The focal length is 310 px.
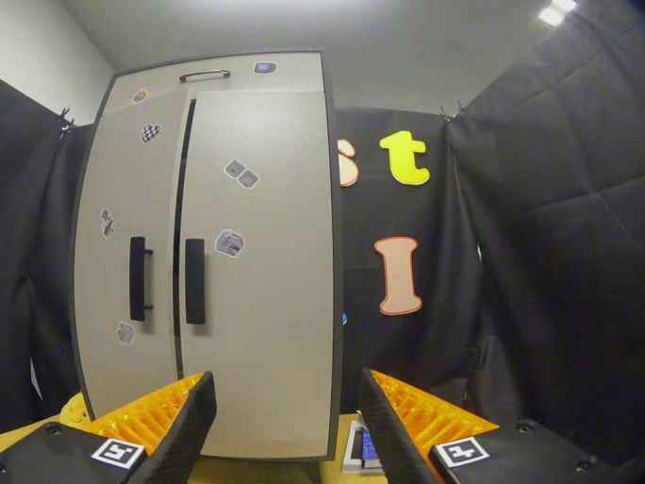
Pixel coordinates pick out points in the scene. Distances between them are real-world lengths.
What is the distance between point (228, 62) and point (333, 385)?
794mm

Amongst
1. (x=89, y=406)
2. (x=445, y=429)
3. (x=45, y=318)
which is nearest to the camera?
(x=445, y=429)

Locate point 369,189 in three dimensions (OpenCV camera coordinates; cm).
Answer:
(18.5, -23.3, 115.3)

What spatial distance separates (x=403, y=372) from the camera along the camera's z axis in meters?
1.053

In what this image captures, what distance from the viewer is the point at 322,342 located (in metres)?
0.466

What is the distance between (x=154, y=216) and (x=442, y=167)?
116.1cm

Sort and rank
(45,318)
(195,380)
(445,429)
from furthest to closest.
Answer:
(45,318) → (195,380) → (445,429)

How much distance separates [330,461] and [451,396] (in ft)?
2.358

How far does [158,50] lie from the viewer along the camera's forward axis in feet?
5.632

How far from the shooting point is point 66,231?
934 mm

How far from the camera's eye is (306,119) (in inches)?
20.35

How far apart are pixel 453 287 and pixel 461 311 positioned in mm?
116

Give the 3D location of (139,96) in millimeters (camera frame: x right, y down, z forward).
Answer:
(-412, -391, 528)

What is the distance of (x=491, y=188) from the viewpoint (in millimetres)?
956

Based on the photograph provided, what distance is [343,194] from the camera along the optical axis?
1.133m

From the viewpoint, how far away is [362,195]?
1.144m

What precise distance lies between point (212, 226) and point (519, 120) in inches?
37.92

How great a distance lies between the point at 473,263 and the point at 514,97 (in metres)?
0.718

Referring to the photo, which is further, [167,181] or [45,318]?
[45,318]

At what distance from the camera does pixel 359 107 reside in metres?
1.242

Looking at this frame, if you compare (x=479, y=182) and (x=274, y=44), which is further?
(x=274, y=44)

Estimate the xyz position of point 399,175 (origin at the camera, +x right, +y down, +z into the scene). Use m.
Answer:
(0.318, -0.304, 1.182)

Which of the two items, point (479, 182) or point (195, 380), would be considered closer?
point (195, 380)
